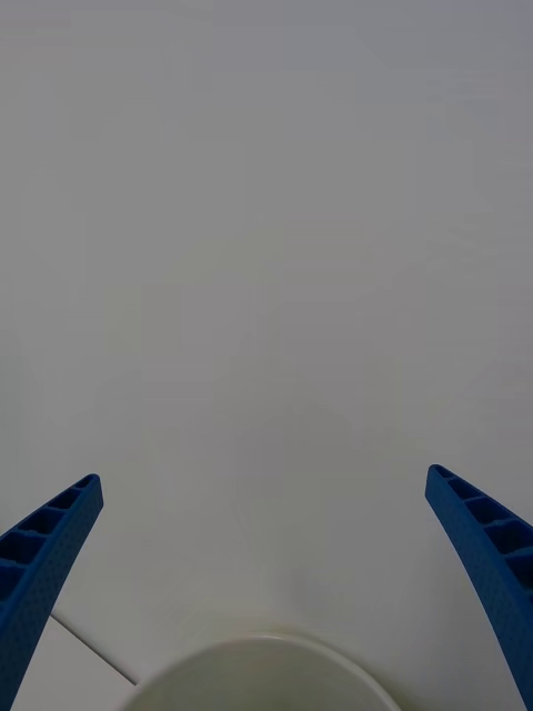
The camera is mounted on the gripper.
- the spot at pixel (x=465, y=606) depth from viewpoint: 222 mm
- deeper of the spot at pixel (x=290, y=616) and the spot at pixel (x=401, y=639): The spot at pixel (x=290, y=616)
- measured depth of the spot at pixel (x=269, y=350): 256 mm
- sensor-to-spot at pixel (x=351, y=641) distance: 283 mm
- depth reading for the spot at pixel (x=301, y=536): 274 mm
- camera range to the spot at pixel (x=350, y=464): 239 mm
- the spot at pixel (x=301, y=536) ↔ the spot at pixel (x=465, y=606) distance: 97 mm
